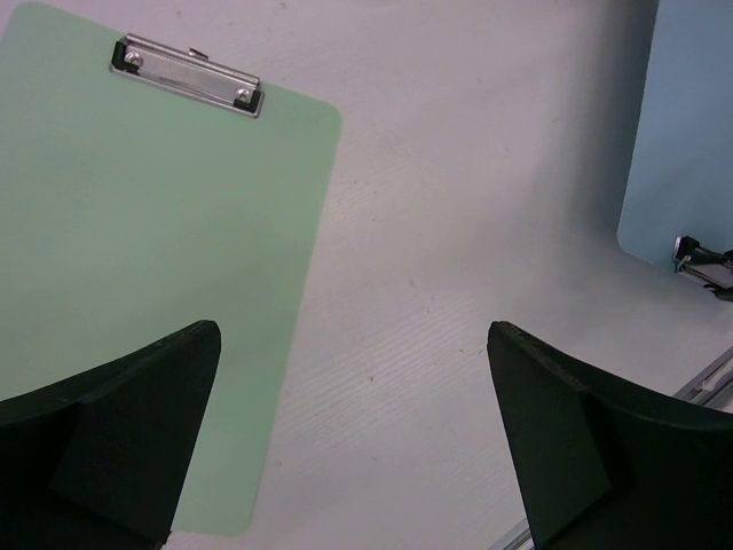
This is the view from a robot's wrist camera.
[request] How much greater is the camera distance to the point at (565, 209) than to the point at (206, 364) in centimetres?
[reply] 25.5 centimeters
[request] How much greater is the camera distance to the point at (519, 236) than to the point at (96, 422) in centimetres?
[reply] 29.5 centimeters
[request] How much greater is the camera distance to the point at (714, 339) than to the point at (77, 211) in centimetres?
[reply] 14.6 centimeters
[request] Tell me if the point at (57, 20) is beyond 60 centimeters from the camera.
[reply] no
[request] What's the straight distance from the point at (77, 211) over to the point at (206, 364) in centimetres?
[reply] 21.3 centimeters
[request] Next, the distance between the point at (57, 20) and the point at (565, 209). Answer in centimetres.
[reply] 40.7 centimeters
